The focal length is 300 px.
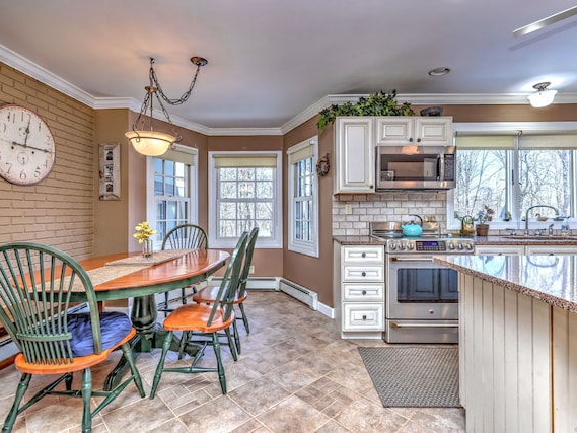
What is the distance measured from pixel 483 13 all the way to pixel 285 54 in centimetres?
140

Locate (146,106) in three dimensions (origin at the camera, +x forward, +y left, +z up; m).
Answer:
(3.29, 1.53, 1.19)

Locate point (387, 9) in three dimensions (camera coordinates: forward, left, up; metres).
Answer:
(1.86, -0.64, 1.32)

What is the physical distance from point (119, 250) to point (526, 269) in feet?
11.9

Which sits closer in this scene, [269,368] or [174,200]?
[269,368]

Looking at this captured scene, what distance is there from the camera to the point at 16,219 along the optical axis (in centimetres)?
261

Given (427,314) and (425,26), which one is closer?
(425,26)

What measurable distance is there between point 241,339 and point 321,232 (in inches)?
57.1

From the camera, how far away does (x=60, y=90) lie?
118 inches

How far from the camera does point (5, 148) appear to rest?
8.14ft

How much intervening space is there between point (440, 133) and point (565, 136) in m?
1.57

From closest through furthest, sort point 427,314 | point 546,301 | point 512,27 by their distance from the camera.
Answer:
point 546,301, point 512,27, point 427,314

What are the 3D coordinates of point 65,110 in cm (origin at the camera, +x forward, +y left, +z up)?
(307, 222, 106)

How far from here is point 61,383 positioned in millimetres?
2081

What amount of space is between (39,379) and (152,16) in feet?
8.50

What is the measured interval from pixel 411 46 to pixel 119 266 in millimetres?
2734

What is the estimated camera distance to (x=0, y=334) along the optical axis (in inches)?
75.3

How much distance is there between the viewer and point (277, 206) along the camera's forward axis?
4.40 m

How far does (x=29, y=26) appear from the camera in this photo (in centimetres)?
213

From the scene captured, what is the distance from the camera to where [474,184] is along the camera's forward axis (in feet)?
10.7

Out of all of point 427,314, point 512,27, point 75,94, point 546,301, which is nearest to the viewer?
point 546,301

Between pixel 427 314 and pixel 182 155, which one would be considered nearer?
pixel 427 314

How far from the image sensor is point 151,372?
7.14 feet
